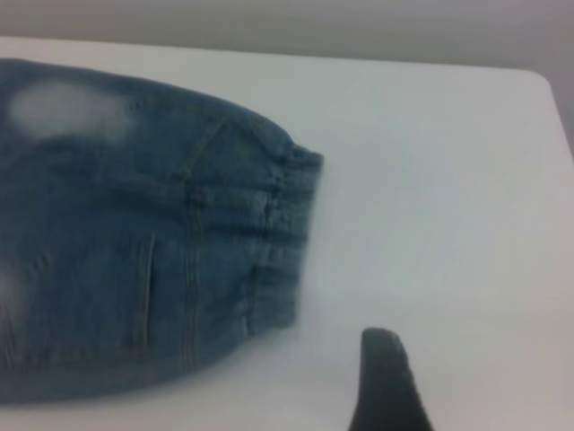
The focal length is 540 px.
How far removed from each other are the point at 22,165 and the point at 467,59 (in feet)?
2.025

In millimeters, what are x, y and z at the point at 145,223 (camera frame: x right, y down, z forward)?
(-136, 3, 540)

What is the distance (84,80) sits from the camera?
27.08 inches

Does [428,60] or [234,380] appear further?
[428,60]

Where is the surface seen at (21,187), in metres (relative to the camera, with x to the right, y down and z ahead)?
(-0.271, -0.034, 0.570)

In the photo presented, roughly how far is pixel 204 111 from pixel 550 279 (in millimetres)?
415

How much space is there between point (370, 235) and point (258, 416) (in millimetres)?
214

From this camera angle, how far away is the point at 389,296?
1.685 ft

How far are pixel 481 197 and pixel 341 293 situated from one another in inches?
7.84

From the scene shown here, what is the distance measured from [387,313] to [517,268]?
14.0 centimetres

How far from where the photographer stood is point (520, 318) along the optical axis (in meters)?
0.501

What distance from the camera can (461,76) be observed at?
72.8 centimetres

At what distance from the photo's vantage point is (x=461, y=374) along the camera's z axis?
46.7 cm

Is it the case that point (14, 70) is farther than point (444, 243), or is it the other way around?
point (14, 70)

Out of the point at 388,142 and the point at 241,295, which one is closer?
the point at 241,295

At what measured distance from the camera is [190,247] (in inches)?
20.27

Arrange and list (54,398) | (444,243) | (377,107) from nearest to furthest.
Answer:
(54,398), (444,243), (377,107)

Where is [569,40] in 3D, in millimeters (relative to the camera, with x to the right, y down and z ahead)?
(398, -249, 762)

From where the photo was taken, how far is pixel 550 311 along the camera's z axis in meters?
0.506

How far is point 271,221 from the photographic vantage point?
545mm

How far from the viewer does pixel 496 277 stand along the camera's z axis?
0.528 metres

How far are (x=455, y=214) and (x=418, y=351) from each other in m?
0.168

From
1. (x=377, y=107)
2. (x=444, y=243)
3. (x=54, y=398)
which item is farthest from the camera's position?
(x=377, y=107)
